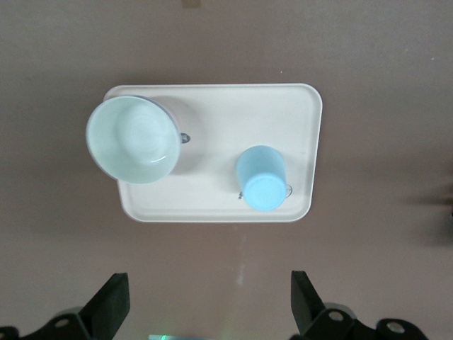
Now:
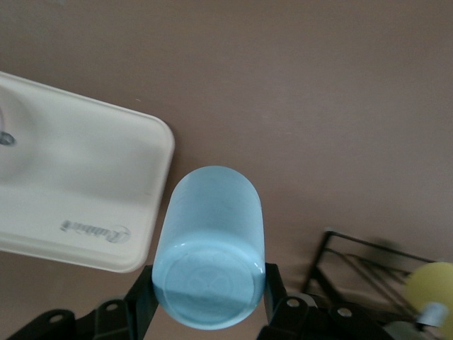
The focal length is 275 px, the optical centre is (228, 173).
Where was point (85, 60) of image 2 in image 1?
[230, 51]
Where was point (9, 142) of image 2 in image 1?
[186, 140]
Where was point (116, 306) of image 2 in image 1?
on the gripper
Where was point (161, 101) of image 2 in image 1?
[302, 67]
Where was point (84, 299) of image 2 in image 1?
[265, 246]
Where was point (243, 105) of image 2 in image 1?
[383, 45]
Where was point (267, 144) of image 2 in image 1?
[411, 77]
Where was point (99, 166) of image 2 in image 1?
[259, 140]
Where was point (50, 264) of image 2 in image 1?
[235, 226]
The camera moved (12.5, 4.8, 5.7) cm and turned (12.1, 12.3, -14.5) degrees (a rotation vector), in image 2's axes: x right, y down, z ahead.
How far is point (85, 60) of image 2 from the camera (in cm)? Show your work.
Same point in image 1: (230, 51)
Lens distortion: small
With the camera's turn undone = (230, 51) rotated by (-12.1, -12.3, 14.5) degrees = (194, 111)
Shift in x = 194 - 85 = 109 px
Pixels from centre = 194 - 228 = -34 px
Depth = (focal length × move right - pixels from centre × move ahead) / shift = (275 × 12.5 - (-34) × 5.7) / 109 = (3437.5 - (-193.8)) / 109 = 3631.3 / 109 = 33.3 cm
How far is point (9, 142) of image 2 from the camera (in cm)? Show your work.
Same point in image 1: (186, 140)
Lens distortion: small
With the camera's turn undone = (186, 140) rotated by (-12.1, -12.3, 14.5) degrees = (126, 180)
Shift in x = 126 - 9 = 117 px
Pixels from centre = 126 - 228 = -102 px
Depth = (focal length × move right - pixels from centre × move ahead) / shift = (275 × 12.5 - (-102) × 5.7) / 117 = (3437.5 - (-581.4)) / 117 = 4018.9 / 117 = 34.3 cm
